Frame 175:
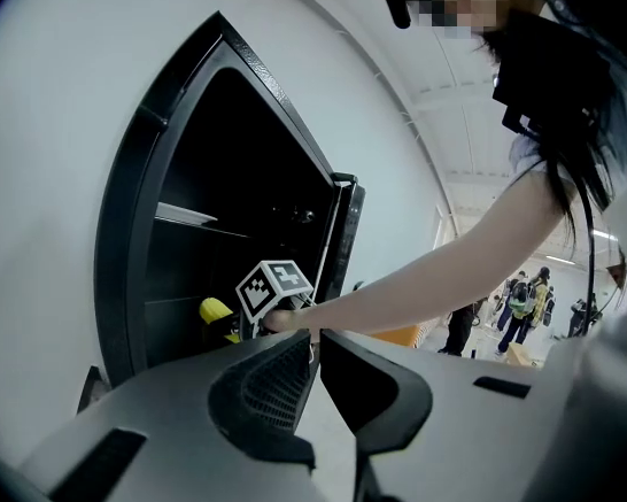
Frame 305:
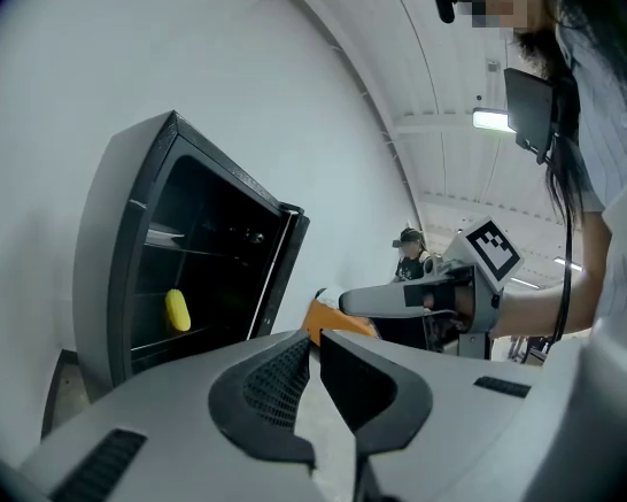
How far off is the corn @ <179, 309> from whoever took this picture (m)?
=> about 0.37 m
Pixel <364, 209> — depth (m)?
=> about 1.97 m
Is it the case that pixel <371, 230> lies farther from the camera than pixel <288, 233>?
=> yes
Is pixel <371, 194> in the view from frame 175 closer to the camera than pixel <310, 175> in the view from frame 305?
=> no
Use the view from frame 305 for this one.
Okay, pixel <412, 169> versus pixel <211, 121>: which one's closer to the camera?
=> pixel <211, 121>
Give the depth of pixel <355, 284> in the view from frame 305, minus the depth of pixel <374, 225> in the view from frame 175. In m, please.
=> 0.67 m
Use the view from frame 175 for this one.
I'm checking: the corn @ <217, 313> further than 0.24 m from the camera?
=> yes
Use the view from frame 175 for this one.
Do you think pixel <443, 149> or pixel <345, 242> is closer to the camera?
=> pixel <345, 242>
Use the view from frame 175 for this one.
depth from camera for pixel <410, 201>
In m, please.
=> about 2.08 m
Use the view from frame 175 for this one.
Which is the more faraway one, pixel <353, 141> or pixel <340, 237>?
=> pixel <353, 141>
